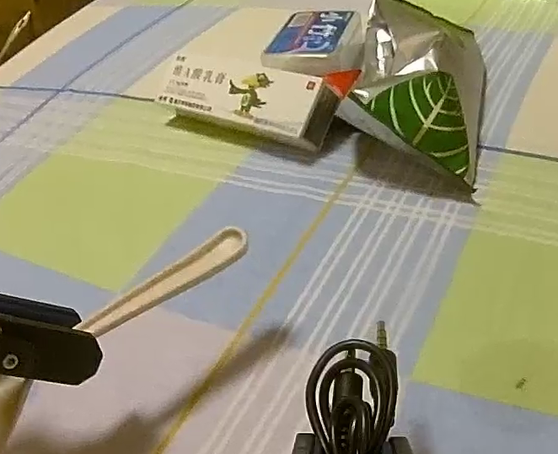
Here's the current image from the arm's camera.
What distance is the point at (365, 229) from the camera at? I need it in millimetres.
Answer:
306 millimetres
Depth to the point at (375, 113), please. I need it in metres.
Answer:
0.317 metres
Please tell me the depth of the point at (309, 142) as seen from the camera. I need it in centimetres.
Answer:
35.6 centimetres
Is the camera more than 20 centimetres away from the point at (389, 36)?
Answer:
yep
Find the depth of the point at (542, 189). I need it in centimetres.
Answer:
31.0 centimetres
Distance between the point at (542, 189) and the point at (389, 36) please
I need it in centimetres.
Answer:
14.9 centimetres
